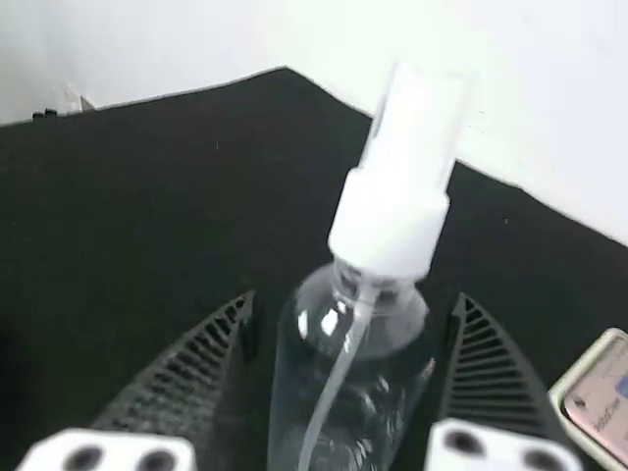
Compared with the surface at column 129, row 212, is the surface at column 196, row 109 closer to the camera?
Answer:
no
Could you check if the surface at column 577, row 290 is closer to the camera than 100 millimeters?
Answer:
no
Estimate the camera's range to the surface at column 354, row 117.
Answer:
~390 millimeters
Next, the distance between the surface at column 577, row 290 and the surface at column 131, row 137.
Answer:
~305 millimeters
